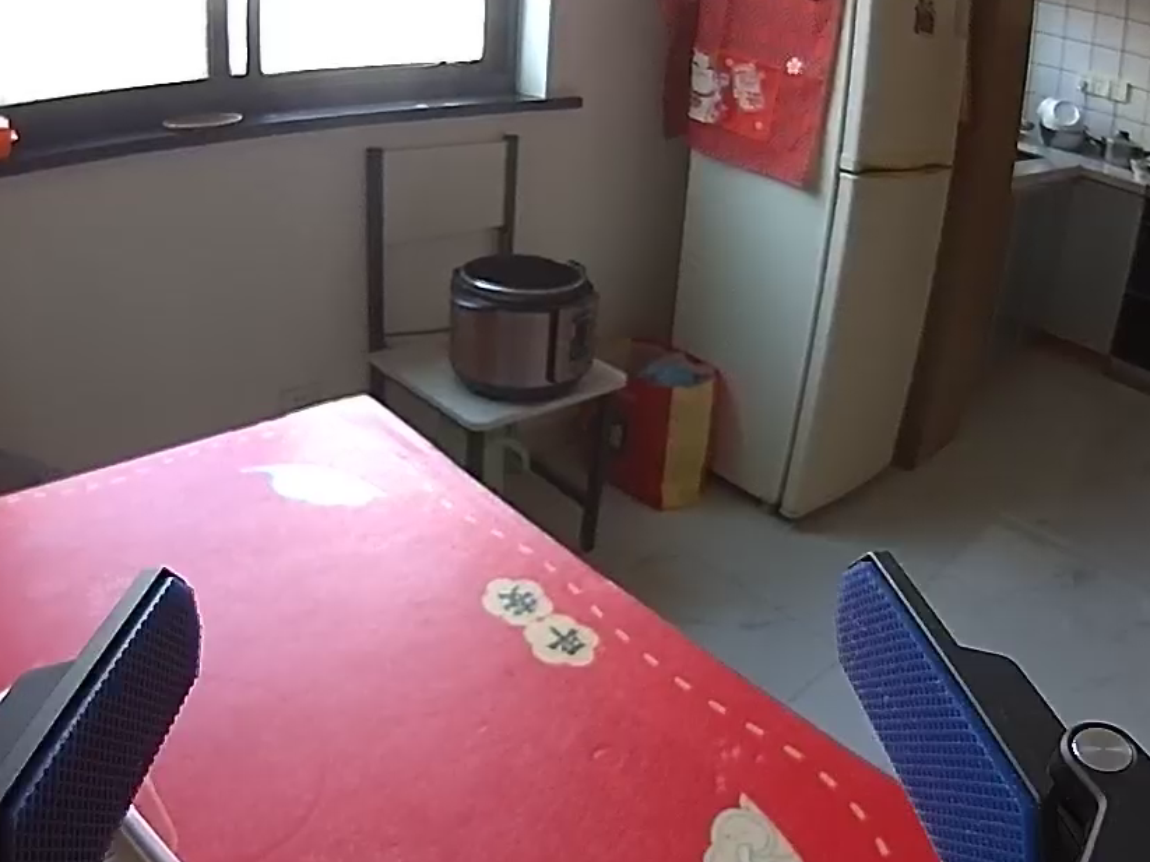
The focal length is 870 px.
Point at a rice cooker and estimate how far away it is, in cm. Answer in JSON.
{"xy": [520, 313], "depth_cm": 150.7}
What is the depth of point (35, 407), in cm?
138.0
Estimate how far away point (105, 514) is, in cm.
71.1
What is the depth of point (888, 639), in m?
0.103
